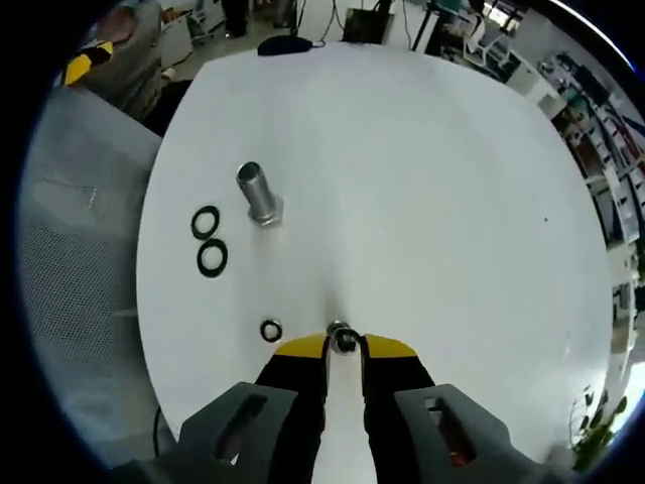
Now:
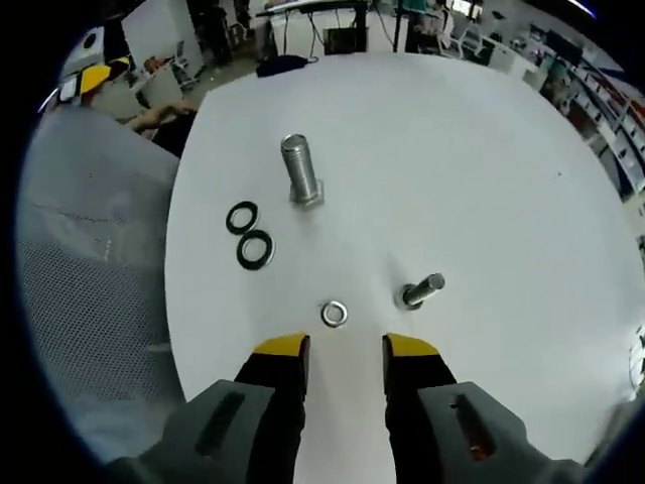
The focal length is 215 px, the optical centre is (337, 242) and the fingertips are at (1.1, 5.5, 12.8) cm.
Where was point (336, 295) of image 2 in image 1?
[275, 315]
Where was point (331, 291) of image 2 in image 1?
[272, 311]
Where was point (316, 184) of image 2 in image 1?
[275, 204]
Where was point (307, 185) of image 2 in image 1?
[264, 207]
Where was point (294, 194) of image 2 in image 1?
[253, 211]
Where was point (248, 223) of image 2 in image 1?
[210, 230]
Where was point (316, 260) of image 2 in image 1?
[264, 280]
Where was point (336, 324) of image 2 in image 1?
[273, 339]
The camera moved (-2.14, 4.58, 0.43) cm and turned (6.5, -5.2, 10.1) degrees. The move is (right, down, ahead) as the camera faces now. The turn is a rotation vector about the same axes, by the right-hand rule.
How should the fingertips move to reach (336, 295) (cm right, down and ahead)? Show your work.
Same point in image 1: (275, 315)
Lens distortion: too large to triangulate
Estimated depth ~ 15.3 cm
Right of the camera = (x - centre x) * depth / focal length = (336 - 337) * 15.3 / 215 = -0.1 cm
Down from the camera = (y - centre y) * depth / focal length = (295 - 242) * 15.3 / 215 = 3.8 cm
Offset = (right, down, depth) - fingertips = (-0.1, 3.8, 15.3) - (1.1, 5.5, 12.8) = (-1.2, -1.7, 2.5) cm
Is that point where the fingertips would close? no
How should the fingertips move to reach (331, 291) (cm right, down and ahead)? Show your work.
Same point in image 1: (272, 311)
Lens distortion: too large to triangulate
Estimated depth ~ 15.4 cm
Right of the camera = (x - centre x) * depth / focal length = (331 - 337) * 15.4 / 215 = -0.4 cm
Down from the camera = (y - centre y) * depth / focal length = (291 - 242) * 15.4 / 215 = 3.5 cm
Offset = (right, down, depth) - fingertips = (-0.4, 3.5, 15.4) - (1.1, 5.5, 12.8) = (-1.5, -2.0, 2.6) cm
Is that point where the fingertips would close? no
